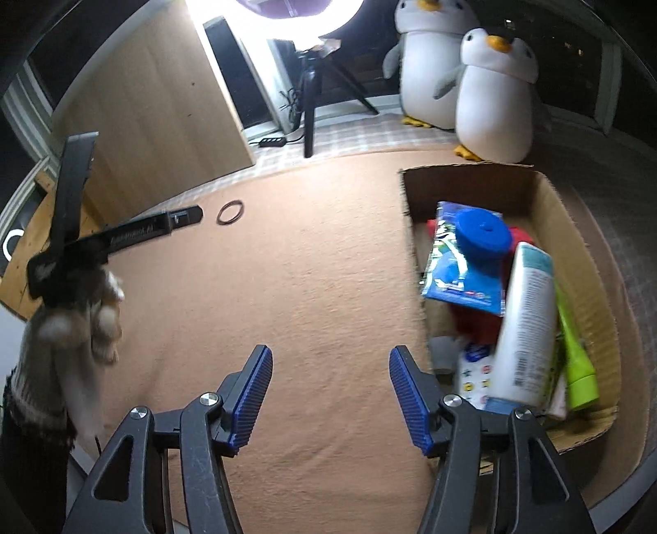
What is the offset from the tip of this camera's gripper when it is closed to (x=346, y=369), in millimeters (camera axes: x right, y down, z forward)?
(14, 38, 86)

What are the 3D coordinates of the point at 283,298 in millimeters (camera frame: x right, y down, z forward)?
(-49, 15, 269)

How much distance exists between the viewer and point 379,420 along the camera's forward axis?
18.6cm

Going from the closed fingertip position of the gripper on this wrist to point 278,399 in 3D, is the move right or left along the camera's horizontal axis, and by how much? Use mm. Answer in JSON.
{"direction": "left", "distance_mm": 49}

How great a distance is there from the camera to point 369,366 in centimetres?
21.2

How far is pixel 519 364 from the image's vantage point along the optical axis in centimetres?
11.8

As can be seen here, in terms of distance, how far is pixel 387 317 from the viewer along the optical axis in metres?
0.229

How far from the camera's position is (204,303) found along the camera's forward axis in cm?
29.7

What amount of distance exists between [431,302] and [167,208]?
0.558 m

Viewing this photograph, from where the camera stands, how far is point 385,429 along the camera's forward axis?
18.1 centimetres

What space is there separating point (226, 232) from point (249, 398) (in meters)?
0.321

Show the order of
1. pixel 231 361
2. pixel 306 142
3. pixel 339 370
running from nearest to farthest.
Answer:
pixel 339 370, pixel 231 361, pixel 306 142

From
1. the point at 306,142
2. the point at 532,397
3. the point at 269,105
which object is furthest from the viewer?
the point at 269,105

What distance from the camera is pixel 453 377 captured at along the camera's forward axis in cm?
17.2

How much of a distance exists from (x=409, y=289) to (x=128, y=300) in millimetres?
462

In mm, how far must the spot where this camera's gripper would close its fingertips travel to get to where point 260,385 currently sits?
45

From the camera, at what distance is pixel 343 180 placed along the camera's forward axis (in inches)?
13.34

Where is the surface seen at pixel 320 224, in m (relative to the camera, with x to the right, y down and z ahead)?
(-0.011, -0.074, 0.307)

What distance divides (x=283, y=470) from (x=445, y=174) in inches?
12.76

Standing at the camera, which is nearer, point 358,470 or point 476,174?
point 358,470

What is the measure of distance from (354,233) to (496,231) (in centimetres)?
16.1

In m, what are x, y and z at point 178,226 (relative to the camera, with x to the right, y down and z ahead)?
(-0.137, -0.053, 0.196)

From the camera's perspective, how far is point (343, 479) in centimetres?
16.7

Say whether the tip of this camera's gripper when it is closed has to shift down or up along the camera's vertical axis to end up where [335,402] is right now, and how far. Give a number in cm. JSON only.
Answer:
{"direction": "down", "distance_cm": 6.5}

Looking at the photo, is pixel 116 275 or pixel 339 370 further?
pixel 116 275

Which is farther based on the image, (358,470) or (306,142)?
(306,142)

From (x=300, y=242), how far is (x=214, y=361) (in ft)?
0.560
